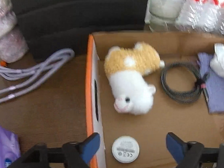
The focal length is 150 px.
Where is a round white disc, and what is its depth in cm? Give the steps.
Position in the image: (125, 149)
Edges: (111, 149), (139, 149)
Size in the image = 139 - 111 = 28 px
Physical size ≈ 4.1 cm
Depth = focal length × physical size / size in the image = 150 × 4.1 / 28 = 22.0 cm
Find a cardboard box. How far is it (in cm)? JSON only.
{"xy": [91, 92], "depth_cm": 18.9}
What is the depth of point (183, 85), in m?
0.285
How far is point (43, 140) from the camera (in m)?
0.216
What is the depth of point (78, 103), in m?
0.253
